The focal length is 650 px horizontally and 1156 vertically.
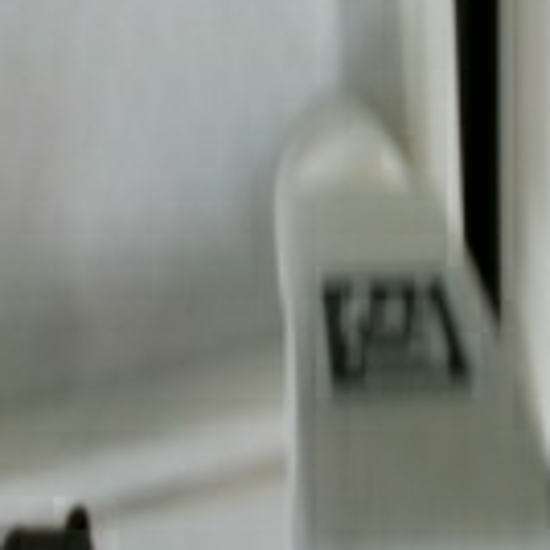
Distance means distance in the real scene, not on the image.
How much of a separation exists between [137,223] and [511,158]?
3.78 inches

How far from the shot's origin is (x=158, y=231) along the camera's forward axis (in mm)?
168

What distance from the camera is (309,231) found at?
118 mm

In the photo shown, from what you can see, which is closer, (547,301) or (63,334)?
(547,301)

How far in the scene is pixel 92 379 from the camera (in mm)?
174

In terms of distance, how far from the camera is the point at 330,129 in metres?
0.148

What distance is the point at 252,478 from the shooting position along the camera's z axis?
0.503ft

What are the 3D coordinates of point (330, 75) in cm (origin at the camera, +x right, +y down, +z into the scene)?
(1.4, -2.8, 16.3)

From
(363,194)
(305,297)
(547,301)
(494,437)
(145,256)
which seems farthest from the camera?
(145,256)

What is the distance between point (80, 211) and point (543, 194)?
0.370 ft

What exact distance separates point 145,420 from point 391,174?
0.069 meters

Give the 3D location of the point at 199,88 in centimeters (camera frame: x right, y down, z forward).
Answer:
(-1.9, -2.6, 16.3)

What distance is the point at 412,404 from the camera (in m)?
0.089

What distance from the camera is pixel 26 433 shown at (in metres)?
0.168

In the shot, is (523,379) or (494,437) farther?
(523,379)

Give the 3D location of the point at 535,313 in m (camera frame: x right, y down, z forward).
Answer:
(0.063, 0.005, 0.153)

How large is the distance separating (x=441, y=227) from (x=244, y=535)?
0.067m

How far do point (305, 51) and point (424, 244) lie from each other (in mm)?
59

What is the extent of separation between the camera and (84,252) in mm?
169

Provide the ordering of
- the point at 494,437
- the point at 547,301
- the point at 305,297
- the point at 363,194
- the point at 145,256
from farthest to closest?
the point at 145,256 > the point at 547,301 > the point at 363,194 > the point at 305,297 > the point at 494,437

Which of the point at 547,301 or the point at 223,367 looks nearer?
the point at 547,301

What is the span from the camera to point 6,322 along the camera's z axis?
171 mm
